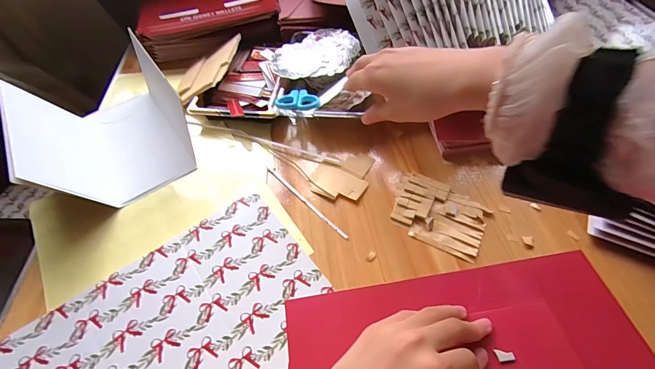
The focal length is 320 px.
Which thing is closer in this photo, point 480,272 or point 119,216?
point 480,272

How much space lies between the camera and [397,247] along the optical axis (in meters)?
0.292

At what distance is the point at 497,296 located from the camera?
25.6 cm

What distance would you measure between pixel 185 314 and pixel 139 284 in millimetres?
54

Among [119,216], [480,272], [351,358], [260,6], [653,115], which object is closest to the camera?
[653,115]

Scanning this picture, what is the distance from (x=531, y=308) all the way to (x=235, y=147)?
1.069 feet

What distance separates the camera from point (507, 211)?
308 millimetres

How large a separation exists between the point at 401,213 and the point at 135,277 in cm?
24.8

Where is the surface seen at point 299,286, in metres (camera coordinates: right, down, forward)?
(-0.024, 0.086, 0.274)

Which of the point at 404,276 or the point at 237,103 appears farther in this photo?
the point at 237,103

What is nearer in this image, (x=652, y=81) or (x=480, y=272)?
(x=652, y=81)

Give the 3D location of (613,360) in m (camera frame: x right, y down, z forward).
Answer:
(0.197, 0.121, 0.222)

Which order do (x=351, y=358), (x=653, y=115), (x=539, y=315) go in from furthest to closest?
(x=539, y=315) → (x=351, y=358) → (x=653, y=115)

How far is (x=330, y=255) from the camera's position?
29.1 centimetres

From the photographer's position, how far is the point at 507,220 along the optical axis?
30.3 centimetres

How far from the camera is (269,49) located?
1.525 ft

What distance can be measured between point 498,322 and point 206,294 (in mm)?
233

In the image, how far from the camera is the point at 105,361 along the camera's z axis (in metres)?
0.245

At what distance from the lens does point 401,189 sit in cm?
32.7

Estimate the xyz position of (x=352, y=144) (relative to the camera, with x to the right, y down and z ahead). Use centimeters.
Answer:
(3.0, -4.7, 37.7)

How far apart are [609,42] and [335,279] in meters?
0.496

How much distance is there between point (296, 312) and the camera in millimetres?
261

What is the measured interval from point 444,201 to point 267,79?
0.885 feet
